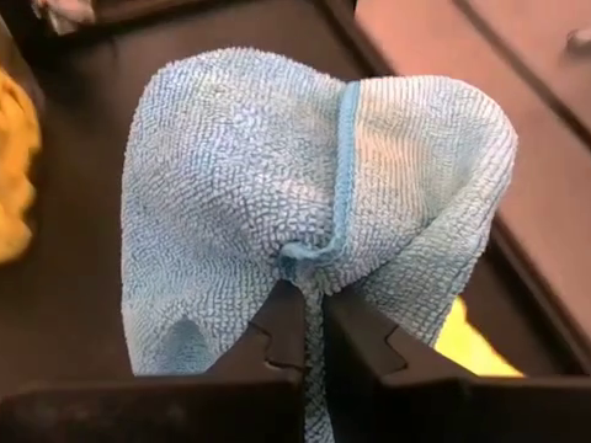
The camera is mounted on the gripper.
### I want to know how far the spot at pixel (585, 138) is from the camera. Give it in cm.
Around 152.4 cm.

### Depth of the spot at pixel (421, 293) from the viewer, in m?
Around 0.103 m.

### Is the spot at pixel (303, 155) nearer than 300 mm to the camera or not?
Yes.

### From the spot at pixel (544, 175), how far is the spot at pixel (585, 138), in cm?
Around 25.7 cm.

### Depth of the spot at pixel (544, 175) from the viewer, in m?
Around 1.446 m.

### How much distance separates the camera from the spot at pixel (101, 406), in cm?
Around 3.4 cm.

